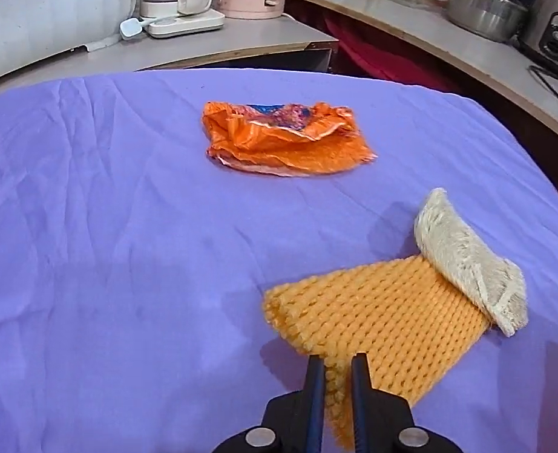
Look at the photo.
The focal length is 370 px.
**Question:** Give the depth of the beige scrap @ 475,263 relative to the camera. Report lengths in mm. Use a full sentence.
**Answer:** In camera coordinates, the beige scrap @ 475,263 has a depth of 197mm.

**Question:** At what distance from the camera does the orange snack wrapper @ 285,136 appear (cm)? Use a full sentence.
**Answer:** Measured from the camera, the orange snack wrapper @ 285,136 is 24.8cm away.

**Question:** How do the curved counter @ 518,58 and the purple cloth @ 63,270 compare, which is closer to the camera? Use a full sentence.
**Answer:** Of the curved counter @ 518,58 and the purple cloth @ 63,270, the lower depth value goes to the purple cloth.

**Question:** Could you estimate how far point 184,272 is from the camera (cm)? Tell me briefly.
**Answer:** In this image, the depth of point 184,272 is roughly 20.0cm.

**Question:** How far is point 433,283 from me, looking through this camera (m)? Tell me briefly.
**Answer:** Point 433,283 has a depth from the camera of 0.180m.

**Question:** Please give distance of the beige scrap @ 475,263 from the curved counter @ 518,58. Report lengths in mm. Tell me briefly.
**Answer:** The beige scrap @ 475,263 and the curved counter @ 518,58 are 655mm apart.

